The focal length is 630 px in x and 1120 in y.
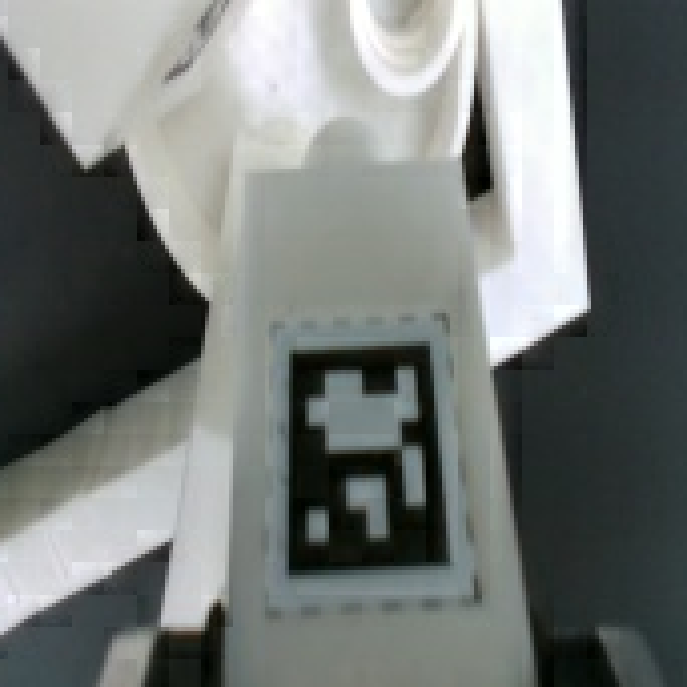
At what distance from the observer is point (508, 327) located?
0.20m

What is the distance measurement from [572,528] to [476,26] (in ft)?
0.47

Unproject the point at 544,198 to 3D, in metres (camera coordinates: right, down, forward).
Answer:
(0.061, -0.025, 0.192)

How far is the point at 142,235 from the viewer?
0.22 meters

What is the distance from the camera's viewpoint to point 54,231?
0.22 metres

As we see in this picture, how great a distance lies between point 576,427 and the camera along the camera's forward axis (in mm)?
255

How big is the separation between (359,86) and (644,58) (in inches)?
3.75

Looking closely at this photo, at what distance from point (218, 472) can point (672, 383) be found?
191 mm

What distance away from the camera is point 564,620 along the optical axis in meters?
0.29

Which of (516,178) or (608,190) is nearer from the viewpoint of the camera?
(516,178)

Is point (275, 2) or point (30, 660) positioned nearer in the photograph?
point (275, 2)

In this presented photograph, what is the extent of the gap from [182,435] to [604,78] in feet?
0.51

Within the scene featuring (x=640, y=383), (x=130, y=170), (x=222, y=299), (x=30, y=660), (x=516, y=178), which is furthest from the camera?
(x=30, y=660)

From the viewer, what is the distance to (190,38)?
134 millimetres

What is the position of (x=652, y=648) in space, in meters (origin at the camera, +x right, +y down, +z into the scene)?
(0.141, 0.078, 0.293)

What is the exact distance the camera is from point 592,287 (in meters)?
0.24

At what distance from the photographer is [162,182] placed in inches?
7.58

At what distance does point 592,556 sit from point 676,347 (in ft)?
0.20

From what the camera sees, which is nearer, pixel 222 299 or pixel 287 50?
pixel 222 299

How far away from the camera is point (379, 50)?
0.18 meters

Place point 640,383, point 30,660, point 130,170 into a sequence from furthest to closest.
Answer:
point 30,660, point 640,383, point 130,170

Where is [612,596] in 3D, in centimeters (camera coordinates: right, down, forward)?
(11.8, 6.3, 28.3)
